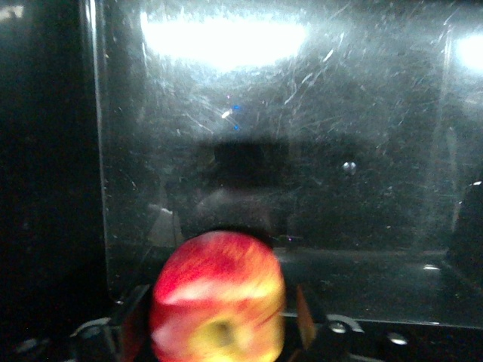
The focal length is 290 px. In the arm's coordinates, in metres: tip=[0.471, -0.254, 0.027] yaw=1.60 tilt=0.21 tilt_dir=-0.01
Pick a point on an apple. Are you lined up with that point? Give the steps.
Apple: pixel (216, 298)
Spot straight below the gripper: (225, 294)
Gap right in the image ≈ -0.001 m
Gap up in the image ≈ 0.018 m
Image right, in the arm's axes = (cos(yaw), sin(yaw)) = (cos(1.60), sin(1.60)) = (-0.029, 1.000)
Image up, in the arm's axes = (-sin(yaw), cos(yaw)) = (-1.000, -0.029)
Move = gap right · image right + gap up · image up = -0.001 · (-0.029, 1.000) + 0.018 · (-1.000, -0.029) = (-0.018, -0.002) m
New position = tip + move = (0.471, -0.254) + (-0.018, -0.002) = (0.453, -0.256) m
Distance to move = √((-0.018)² + (-0.002)²) = 0.018 m
Lined up (within 0.02 m)? 0.018 < 0.02, so yes
